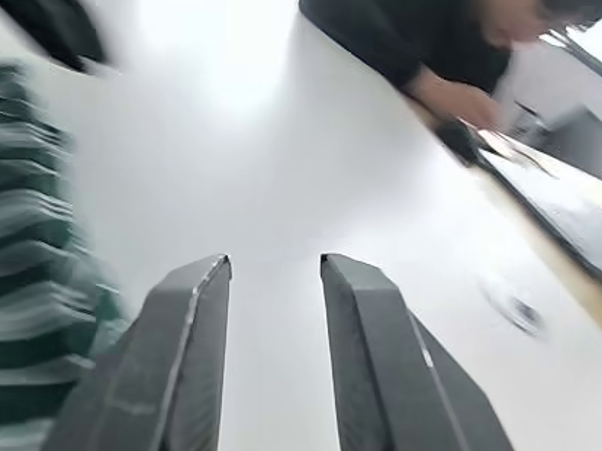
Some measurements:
What depth does the camera see the spot at (23, 387) at? Roughly is fine. approx. 5 inches
For this photo, is the spot at (180, 361) or the spot at (36, 387) closer to the camera? the spot at (180, 361)
Along the viewing direction, how far away is the spot at (334, 328)? Roughly is fine. approx. 3 inches
Find out if the spot at (29, 129) is farther than 5 inches from the camera yes
How far do you reckon the spot at (32, 296) is from the spot at (180, 361)? Roughly is fine. approx. 5 inches
